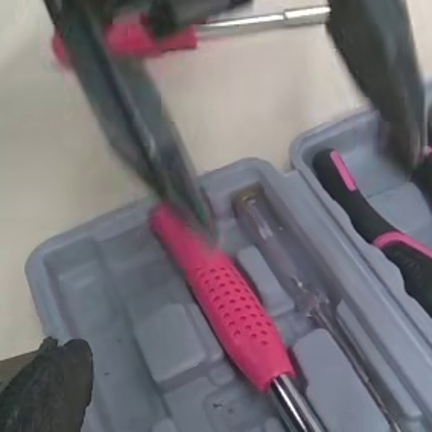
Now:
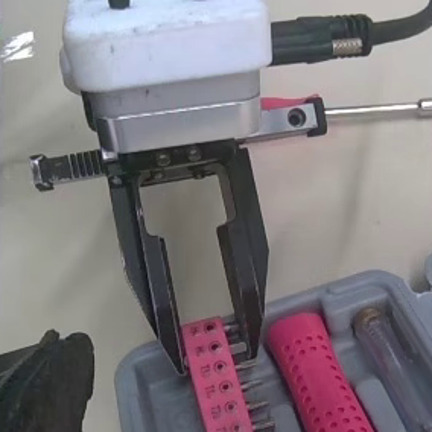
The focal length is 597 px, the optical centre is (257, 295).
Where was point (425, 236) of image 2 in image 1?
[292, 130]
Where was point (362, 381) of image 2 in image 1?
[242, 249]
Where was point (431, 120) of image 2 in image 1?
[296, 28]
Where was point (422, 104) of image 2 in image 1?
[286, 14]
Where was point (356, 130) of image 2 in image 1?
[229, 41]
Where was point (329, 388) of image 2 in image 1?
[213, 257]
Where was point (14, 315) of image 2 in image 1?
out of view
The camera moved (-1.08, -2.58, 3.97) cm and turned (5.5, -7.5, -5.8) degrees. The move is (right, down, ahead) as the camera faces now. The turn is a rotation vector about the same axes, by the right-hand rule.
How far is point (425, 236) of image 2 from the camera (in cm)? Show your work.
In image 1: (292, 130)
Lens distortion: small
With the camera's turn undone = (292, 130) rotated by (-5.5, 7.5, 5.8) degrees = (383, 196)
Disparity in x = 383 - 425 = -42 px
Pixels from centre = 383 - 257 = 126 px
Depth = (focal length * move right - pixels from centre * move ahead) / disparity = (597 * (-1.08) - 126 * 3.97) / (-42) = (-644.76 - 500.22) / (-42) = -1144.98 / (-42) = 27.3 cm
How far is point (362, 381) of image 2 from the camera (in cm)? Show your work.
In image 1: (242, 249)
Lens distortion: small
With the camera's turn undone = (242, 249) rotated by (-5.5, 7.5, 5.8) degrees = (322, 309)
Disparity in y = 309 - 381 = -72 px
Pixels from centre = 309 - 295 = 14 px
Depth = (focal length * move down - pixels from centre * move ahead) / disparity = (597 * (-2.58) - 14 * 3.97) / (-72) = (-1540.26 - 55.58) / (-72) = -1595.84 / (-72) = 22.2 cm
